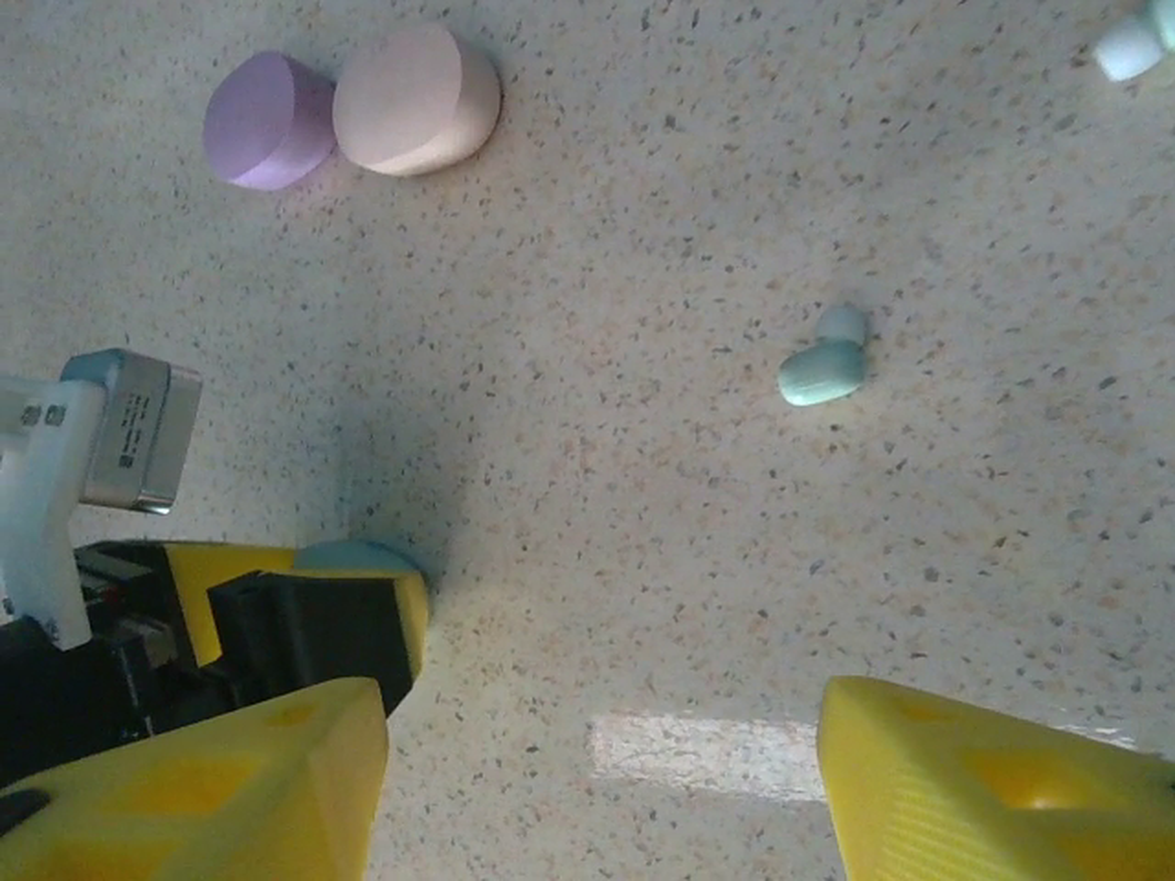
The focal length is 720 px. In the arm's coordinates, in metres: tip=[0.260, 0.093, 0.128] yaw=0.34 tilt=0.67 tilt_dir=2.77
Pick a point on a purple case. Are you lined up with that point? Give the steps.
Purple case: at (268, 120)
Spot straight below the gripper: (824, 557)
Error right in the picture: about -0.193 m
Error up in the picture: about 0.150 m
Picture right, in the arm's axes = (cos(yaw), sin(yaw)) = (cos(0.34), sin(0.34)) = (0.943, 0.333)
Picture up, in the arm's axes = (-sin(yaw), cos(yaw)) = (-0.333, 0.943)
Move = error right * picture right + error up * picture up = -0.193 * (0.943, 0.333) + 0.150 * (-0.333, 0.943) = (-0.232, 0.077) m
New position = tip + move = (0.260, 0.093) + (-0.232, 0.077) = (0.028, 0.170) m
Length of the move = sqrt((-0.232)^2 + 0.077^2) = 0.244 m
Lined up (within 0.02 m)? 0.244 >= 0.02, so no
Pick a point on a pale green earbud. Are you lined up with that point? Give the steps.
Pale green earbud: at (821, 364)
Spot straight below the gripper: (824, 557)
Error right in the picture: about 0.002 m
Error up in the picture: about 0.051 m
Picture right, in the arm's axes = (cos(yaw), sin(yaw)) = (cos(0.34), sin(0.34)) = (0.943, 0.333)
Picture up, in the arm's axes = (-sin(yaw), cos(yaw)) = (-0.333, 0.943)
Move = error right * picture right + error up * picture up = 0.002 * (0.943, 0.333) + 0.051 * (-0.333, 0.943) = (-0.015, 0.049) m
New position = tip + move = (0.260, 0.093) + (-0.015, 0.049) = (0.245, 0.142) m
Length of the move = sqrt((-0.015)^2 + 0.049^2) = 0.051 m
Lined up (within 0.02 m)? 0.051 >= 0.02, so no
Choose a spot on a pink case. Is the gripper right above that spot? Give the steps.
Pink case: at (417, 101)
Spot straight below the gripper: (824, 557)
Error right in the picture: about -0.118 m
Error up in the picture: about 0.139 m
Picture right, in the arm's axes = (cos(yaw), sin(yaw)) = (cos(0.34), sin(0.34)) = (0.943, 0.333)
Picture up, in the arm's axes = (-sin(yaw), cos(yaw)) = (-0.333, 0.943)
Move = error right * picture right + error up * picture up = -0.118 * (0.943, 0.333) + 0.139 * (-0.333, 0.943) = (-0.158, 0.092) m
New position = tip + move = (0.260, 0.093) + (-0.158, 0.092) = (0.102, 0.185) m
Length of the move = sqrt((-0.158)^2 + 0.092^2) = 0.183 m
Lined up (within 0.02 m)? 0.183 >= 0.02, so no
